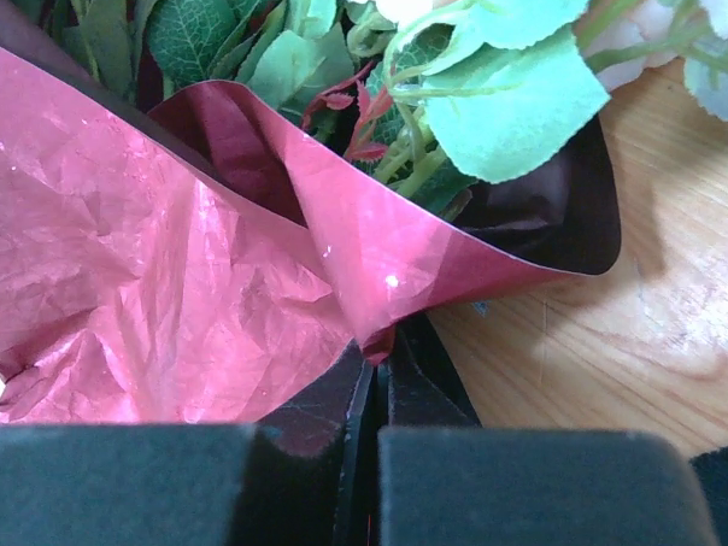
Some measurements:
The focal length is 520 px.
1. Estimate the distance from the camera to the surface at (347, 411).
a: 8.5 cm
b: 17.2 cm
a
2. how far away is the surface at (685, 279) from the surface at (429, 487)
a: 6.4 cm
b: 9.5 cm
b
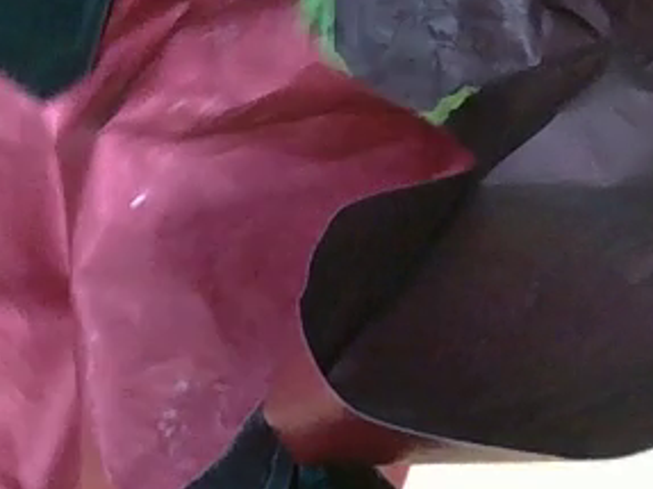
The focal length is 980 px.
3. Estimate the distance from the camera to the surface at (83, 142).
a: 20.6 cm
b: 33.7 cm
a
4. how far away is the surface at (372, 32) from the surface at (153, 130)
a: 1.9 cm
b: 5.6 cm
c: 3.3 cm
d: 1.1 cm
b
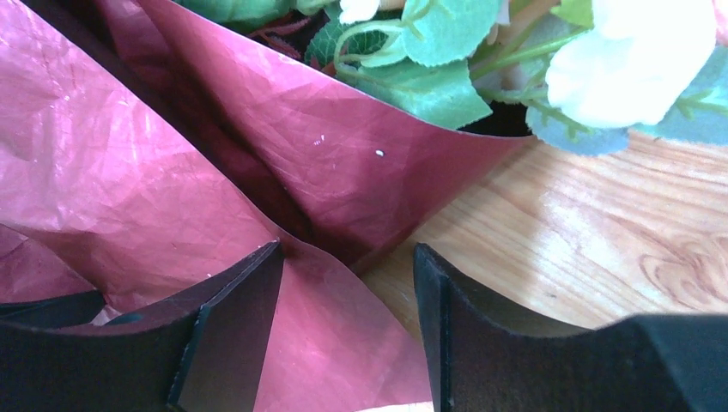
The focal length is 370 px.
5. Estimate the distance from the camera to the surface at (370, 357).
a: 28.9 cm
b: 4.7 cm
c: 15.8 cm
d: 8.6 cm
c
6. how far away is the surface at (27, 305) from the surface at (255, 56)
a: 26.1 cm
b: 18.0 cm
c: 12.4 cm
b
